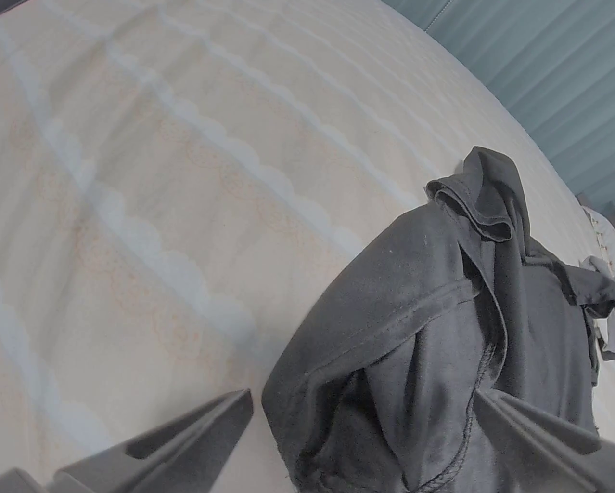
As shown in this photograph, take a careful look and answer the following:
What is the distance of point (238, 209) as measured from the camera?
0.131 m

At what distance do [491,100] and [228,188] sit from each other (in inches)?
39.15

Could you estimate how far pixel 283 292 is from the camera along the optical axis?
11.8 centimetres

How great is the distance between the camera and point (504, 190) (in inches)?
7.90

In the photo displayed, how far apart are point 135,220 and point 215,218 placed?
39 millimetres

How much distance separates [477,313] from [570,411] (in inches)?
8.30

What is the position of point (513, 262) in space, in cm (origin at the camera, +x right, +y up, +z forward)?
(17.9, -1.1, 17.1)

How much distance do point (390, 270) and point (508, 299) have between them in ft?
0.407

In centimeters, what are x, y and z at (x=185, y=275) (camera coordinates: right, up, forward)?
(-5.4, -1.2, 10.7)

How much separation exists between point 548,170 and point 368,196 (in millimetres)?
949

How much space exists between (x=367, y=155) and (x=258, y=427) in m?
0.191

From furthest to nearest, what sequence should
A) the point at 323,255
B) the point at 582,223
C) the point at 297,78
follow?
1. the point at 582,223
2. the point at 297,78
3. the point at 323,255

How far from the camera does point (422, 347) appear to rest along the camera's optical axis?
111 mm

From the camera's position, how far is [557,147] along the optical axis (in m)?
0.899

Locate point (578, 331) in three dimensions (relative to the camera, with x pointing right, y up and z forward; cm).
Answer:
(37.8, -11.4, 20.7)

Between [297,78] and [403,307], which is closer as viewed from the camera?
[403,307]

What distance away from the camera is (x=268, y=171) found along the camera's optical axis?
0.148 m

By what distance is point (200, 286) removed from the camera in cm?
10.7

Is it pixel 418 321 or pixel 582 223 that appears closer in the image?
pixel 418 321

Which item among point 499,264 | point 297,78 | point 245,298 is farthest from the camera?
point 297,78

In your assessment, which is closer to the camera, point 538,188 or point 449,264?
point 449,264

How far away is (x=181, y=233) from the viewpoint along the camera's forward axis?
115 millimetres

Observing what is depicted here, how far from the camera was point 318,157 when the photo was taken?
169 millimetres
